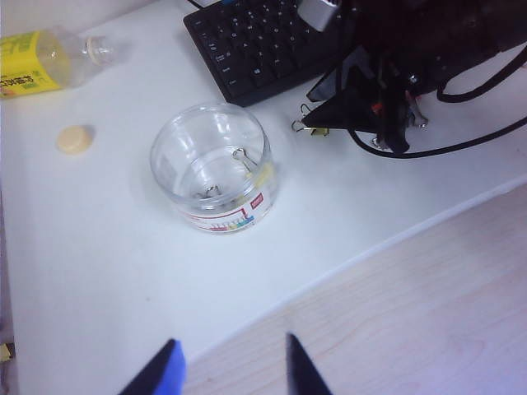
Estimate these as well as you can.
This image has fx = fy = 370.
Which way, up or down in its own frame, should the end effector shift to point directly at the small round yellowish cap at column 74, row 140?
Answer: Down
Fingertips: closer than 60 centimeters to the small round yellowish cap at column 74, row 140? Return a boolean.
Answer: True
